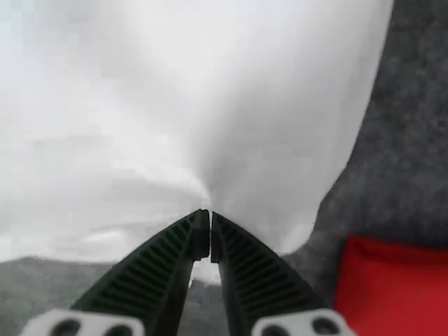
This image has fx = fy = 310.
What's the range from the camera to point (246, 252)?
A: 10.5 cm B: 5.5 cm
A
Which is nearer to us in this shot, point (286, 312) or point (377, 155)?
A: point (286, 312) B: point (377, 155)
A
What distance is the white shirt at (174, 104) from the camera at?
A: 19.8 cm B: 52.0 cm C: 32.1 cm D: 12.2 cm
D
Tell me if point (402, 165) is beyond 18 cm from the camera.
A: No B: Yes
A
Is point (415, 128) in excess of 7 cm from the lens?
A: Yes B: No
A
